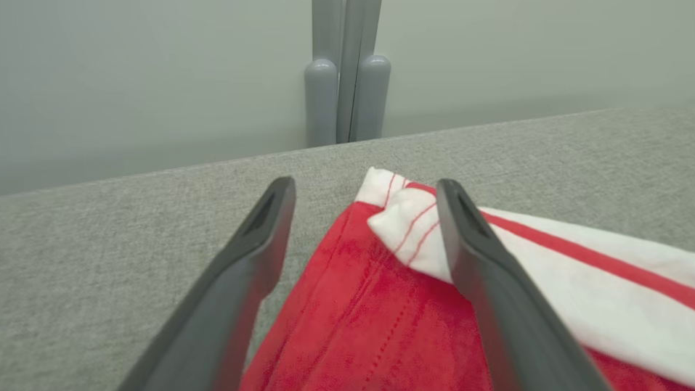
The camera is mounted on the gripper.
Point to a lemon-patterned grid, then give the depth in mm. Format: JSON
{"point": null, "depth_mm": null}
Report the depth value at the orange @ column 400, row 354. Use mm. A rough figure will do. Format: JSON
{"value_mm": null}
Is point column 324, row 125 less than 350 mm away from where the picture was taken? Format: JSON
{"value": false}
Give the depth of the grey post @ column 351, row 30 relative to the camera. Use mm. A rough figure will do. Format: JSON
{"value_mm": 392}
